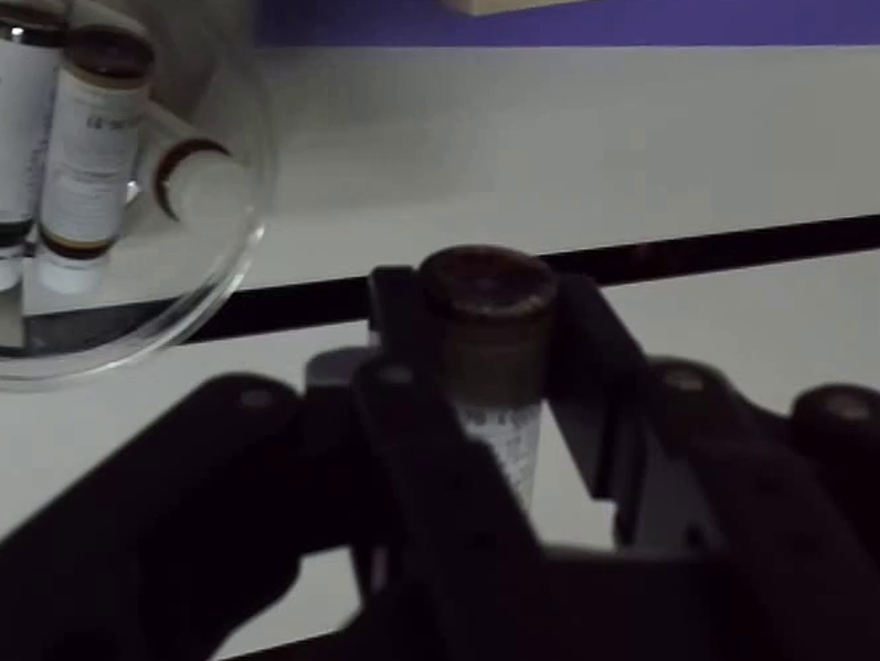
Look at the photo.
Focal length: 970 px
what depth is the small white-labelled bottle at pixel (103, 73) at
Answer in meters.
0.242 meters from the camera.
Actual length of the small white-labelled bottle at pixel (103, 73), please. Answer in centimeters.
Around 7.3 centimeters long.
